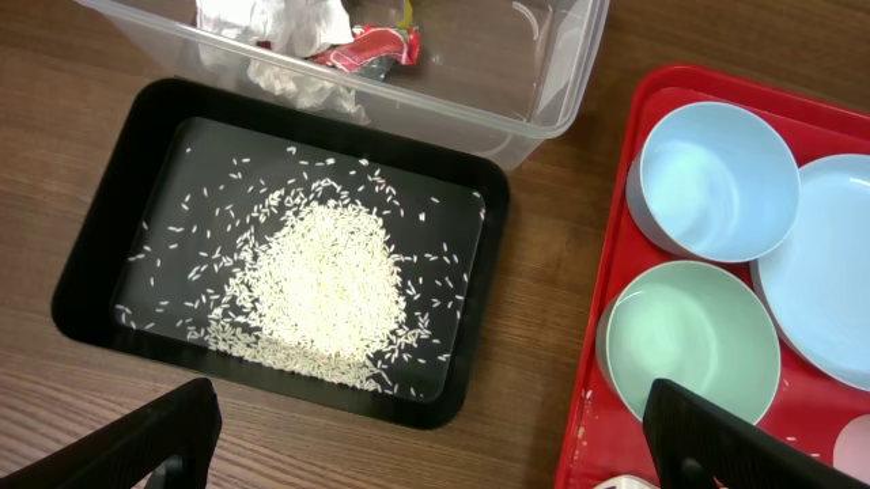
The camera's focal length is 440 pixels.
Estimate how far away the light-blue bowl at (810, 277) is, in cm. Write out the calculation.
Real size: about 16.1 cm
Edges: (810, 163), (810, 361)
Apparent size = 361 - 163 = 198 px
Depth = focal length * real size / apparent size = 440 * 16.1 / 198 = 35.8 cm
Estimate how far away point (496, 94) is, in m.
0.37
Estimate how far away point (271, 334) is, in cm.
31.9
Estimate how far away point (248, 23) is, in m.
0.30
